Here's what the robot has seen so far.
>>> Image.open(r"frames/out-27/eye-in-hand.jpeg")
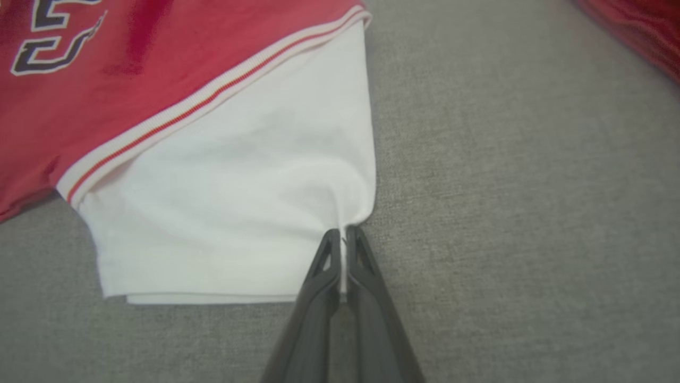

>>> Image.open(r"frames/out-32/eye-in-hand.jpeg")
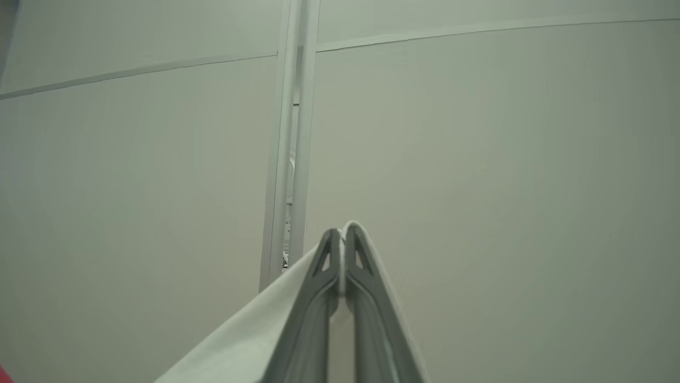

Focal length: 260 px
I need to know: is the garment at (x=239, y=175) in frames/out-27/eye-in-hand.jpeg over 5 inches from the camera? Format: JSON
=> {"answer": false}
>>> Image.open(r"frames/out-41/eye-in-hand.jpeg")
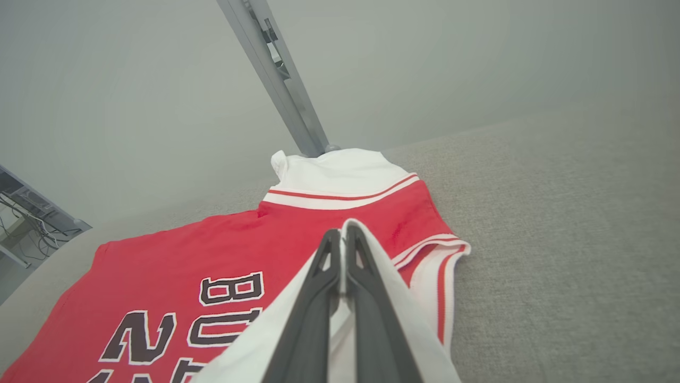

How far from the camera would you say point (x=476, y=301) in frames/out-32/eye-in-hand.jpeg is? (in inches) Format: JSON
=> {"answer_in": 16.3}
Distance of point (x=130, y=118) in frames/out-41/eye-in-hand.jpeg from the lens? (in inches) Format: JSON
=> {"answer_in": 24.9}
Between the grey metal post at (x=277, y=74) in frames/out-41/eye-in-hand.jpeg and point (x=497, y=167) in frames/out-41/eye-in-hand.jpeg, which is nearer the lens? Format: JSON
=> {"answer": "point (x=497, y=167) in frames/out-41/eye-in-hand.jpeg"}
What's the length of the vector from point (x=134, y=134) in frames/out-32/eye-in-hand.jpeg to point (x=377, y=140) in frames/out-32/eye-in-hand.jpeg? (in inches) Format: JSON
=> {"answer_in": 22.4}
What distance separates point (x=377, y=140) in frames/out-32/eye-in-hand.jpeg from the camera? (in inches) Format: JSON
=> {"answer_in": 19.1}
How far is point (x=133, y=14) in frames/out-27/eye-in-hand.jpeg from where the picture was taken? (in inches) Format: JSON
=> {"answer_in": 5.2}
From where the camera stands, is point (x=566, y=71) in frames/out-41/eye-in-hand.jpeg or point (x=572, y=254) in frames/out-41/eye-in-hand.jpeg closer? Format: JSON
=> {"answer": "point (x=572, y=254) in frames/out-41/eye-in-hand.jpeg"}
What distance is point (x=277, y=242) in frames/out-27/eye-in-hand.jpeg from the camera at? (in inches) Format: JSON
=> {"answer_in": 3.7}
